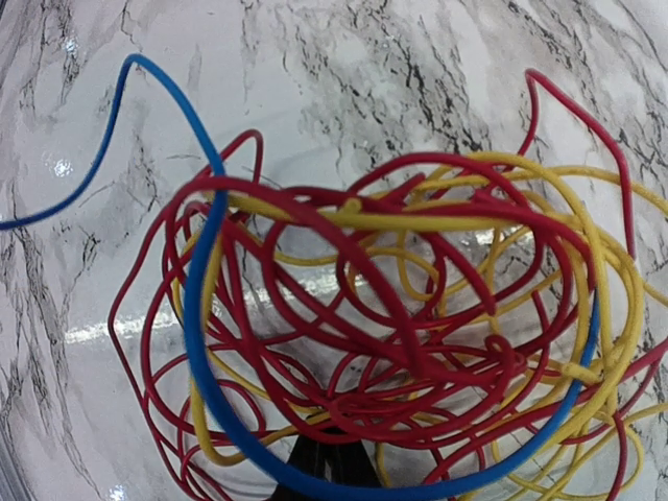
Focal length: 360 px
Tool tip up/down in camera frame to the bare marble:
Up
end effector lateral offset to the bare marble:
Right 0.6 centimetres
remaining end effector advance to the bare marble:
4.9 centimetres
